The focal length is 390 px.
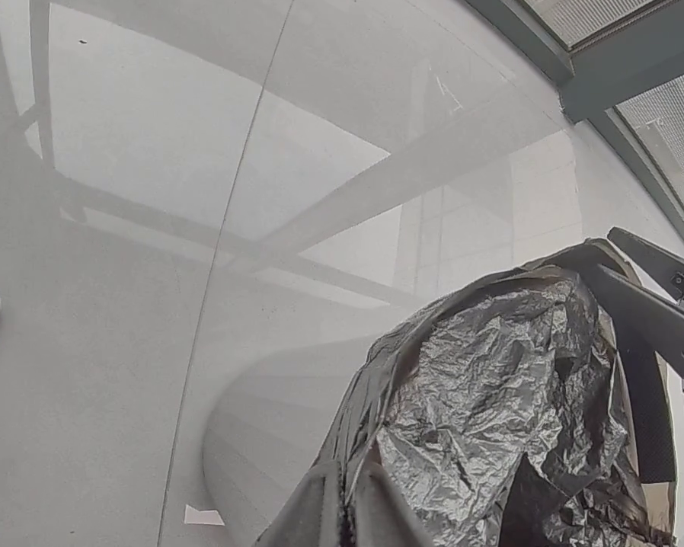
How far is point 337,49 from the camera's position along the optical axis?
1.482ft

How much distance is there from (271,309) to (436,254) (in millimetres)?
243

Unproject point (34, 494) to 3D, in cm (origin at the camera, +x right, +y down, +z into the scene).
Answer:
(-22.5, 16.4, 21.9)

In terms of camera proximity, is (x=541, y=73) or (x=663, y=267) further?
(x=541, y=73)

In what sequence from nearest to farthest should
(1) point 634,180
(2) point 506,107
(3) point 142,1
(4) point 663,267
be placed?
(4) point 663,267 < (3) point 142,1 < (2) point 506,107 < (1) point 634,180

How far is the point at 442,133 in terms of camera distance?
54.0cm

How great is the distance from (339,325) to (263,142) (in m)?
0.193

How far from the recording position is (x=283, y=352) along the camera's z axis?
13.50 inches

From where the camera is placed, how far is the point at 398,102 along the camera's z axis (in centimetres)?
49.9

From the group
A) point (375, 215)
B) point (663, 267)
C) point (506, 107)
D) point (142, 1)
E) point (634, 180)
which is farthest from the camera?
point (634, 180)

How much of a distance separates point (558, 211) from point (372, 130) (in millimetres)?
459

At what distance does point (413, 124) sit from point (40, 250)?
45.4 cm

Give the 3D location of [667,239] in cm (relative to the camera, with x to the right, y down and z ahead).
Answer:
(126.5, -12.5, 126.4)

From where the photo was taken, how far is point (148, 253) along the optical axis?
11.56 inches

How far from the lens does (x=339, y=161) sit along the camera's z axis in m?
0.422

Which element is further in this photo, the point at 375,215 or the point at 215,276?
the point at 375,215

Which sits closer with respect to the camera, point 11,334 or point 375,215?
point 11,334

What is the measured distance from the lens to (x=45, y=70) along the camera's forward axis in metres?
0.255

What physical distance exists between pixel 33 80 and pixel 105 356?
0.236 meters

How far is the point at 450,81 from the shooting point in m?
0.580

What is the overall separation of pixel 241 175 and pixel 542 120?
69.6 cm

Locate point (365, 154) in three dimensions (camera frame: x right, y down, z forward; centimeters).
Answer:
(2.8, -13.9, 44.8)

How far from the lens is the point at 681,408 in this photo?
1.109 meters
